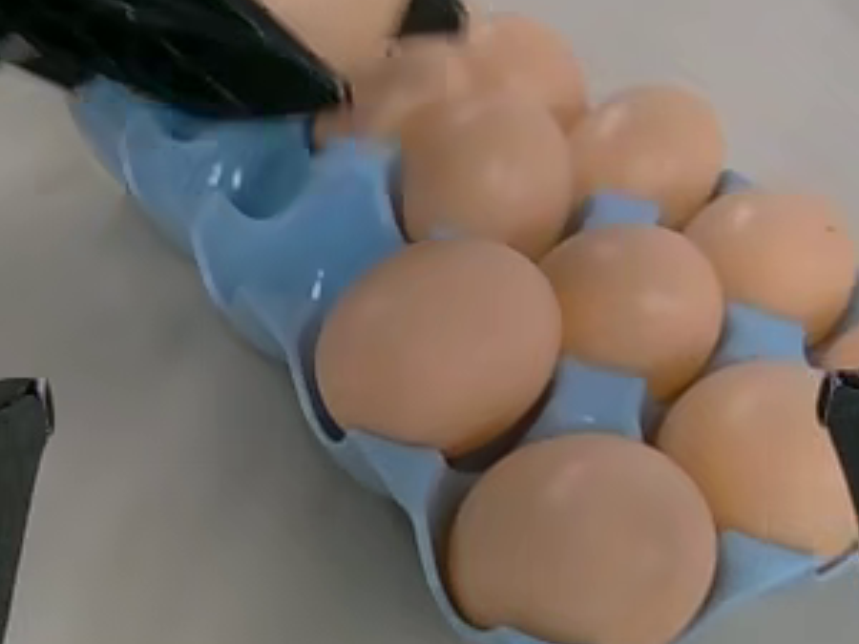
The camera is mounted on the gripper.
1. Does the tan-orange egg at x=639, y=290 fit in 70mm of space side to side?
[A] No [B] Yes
[B] Yes
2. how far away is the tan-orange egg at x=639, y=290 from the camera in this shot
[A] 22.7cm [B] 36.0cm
[A] 22.7cm
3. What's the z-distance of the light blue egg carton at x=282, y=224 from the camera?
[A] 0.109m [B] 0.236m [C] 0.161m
[B] 0.236m
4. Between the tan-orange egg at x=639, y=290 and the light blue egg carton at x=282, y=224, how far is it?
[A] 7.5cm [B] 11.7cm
[A] 7.5cm
